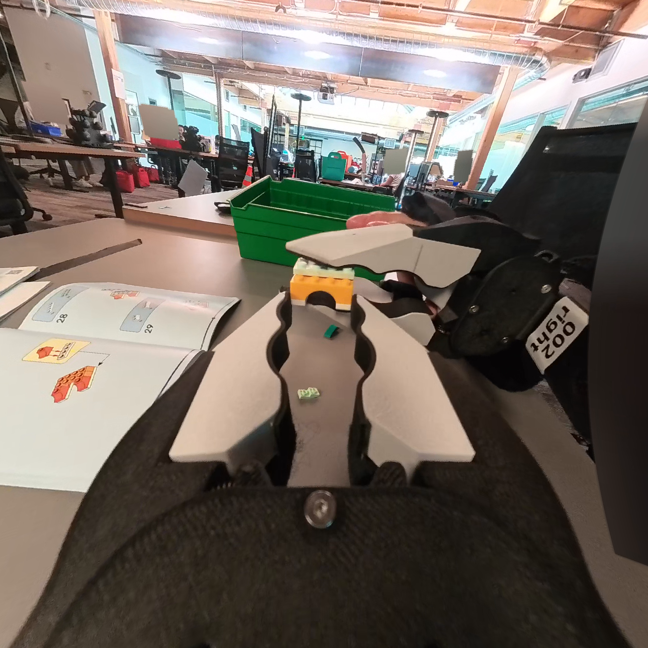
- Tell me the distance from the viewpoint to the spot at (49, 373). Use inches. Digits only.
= 7.9
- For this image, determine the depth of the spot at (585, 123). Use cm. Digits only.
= 446.5
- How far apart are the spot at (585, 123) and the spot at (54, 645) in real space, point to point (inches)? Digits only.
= 277.1
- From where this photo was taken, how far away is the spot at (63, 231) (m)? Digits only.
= 0.498
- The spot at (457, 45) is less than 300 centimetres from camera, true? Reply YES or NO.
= NO
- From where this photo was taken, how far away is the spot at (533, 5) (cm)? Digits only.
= 415.5
